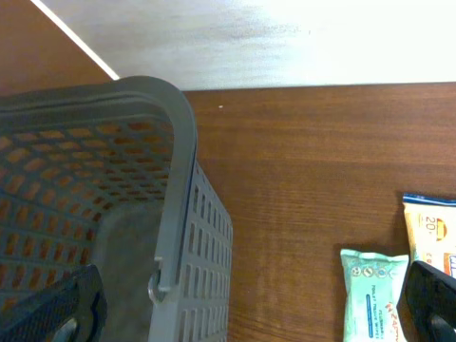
Do you need to move left to be aligned with the grey basket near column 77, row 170?
yes
Which way must you shift to be aligned with the green packet: left or right?
Right, judging by the image.
Quick one: depth of the green packet?
Somewhere near 39.7 centimeters.
